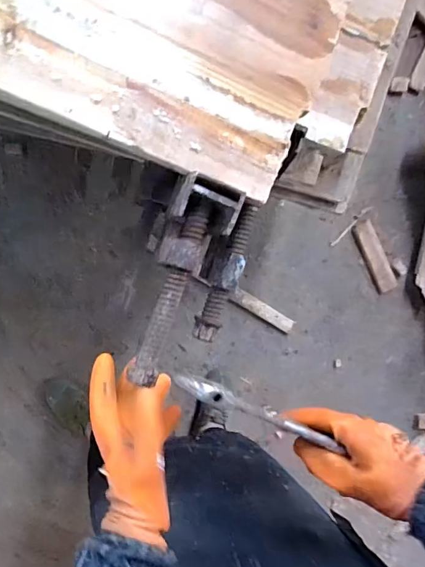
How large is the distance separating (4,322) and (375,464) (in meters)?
0.87

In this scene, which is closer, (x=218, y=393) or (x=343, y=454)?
(x=218, y=393)

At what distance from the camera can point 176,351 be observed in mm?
1127

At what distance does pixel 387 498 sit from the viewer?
0.41 metres

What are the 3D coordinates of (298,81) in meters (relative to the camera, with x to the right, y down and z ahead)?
(0.064, -0.167, 0.437)

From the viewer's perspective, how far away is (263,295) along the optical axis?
3.933 feet

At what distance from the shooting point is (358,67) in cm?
51.9

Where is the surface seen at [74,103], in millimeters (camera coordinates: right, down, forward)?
(-120, -145, 376)

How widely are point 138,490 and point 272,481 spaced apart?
361 millimetres

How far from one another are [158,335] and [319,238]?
88.8 cm

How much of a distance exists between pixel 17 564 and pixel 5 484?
8.18 inches

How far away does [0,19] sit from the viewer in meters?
0.35

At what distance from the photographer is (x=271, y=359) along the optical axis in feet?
4.01

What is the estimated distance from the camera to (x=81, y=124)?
38.1 cm

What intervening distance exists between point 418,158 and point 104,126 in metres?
1.07

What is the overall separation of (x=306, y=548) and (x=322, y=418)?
0.21 meters

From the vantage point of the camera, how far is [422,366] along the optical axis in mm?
1369

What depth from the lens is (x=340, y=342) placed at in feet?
4.17

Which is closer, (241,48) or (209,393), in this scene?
(209,393)

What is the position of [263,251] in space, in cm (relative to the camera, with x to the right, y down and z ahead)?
(10.7, -6.3, 119.6)
